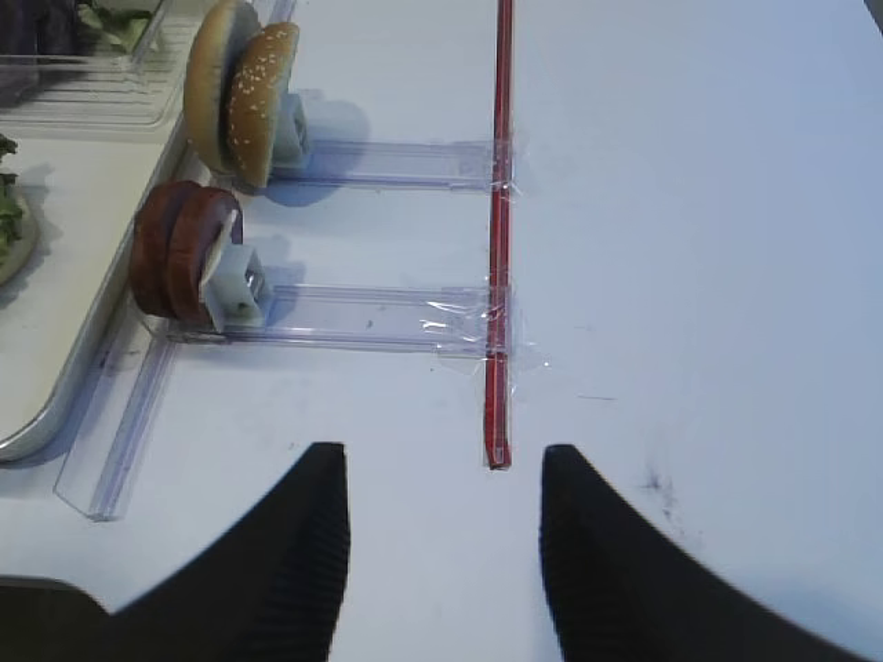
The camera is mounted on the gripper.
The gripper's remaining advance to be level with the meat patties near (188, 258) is 7 in.
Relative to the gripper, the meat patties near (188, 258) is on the left.
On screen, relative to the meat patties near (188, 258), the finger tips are lower.
